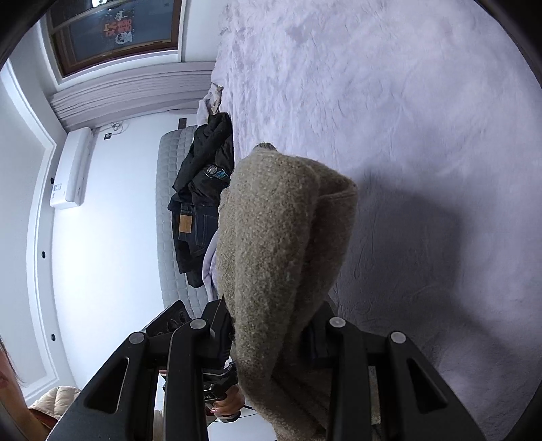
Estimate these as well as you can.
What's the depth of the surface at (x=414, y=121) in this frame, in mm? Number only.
111
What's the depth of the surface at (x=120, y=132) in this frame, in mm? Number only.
1793
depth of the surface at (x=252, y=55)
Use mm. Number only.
420
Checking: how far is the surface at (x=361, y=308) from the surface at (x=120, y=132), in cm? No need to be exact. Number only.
267
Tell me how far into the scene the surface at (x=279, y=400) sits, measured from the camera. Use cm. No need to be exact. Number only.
8
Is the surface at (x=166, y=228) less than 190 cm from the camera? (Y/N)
Y
